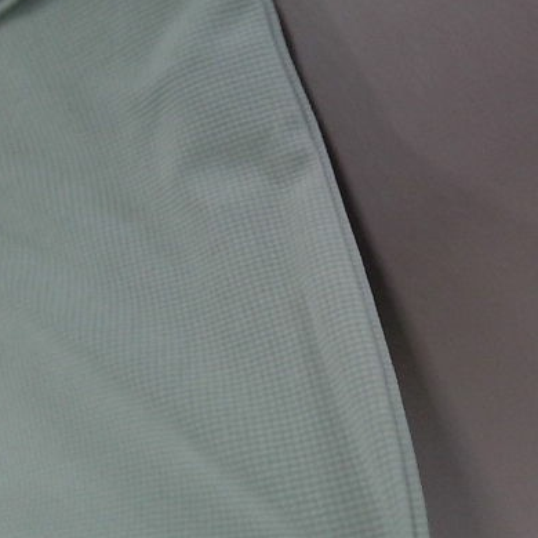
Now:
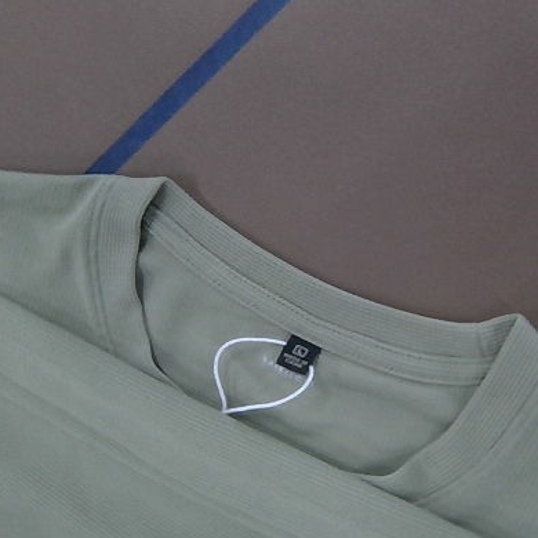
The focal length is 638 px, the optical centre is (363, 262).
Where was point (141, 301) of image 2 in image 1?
out of view
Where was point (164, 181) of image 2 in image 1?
out of view
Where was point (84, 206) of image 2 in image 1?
out of view
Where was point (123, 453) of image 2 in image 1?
out of view
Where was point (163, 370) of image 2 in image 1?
out of view
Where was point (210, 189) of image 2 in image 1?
out of view
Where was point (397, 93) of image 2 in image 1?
out of view
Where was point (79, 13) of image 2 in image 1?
out of view
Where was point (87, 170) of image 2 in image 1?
out of view
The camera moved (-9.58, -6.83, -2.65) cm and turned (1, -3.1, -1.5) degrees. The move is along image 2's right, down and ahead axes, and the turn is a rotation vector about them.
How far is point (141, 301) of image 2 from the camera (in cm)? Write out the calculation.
Match in image 1: out of view, so can't triangulate
Depth ≈ 29.0 cm
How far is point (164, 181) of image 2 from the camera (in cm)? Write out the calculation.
Match in image 1: out of view, so can't triangulate
Depth ≈ 28.3 cm
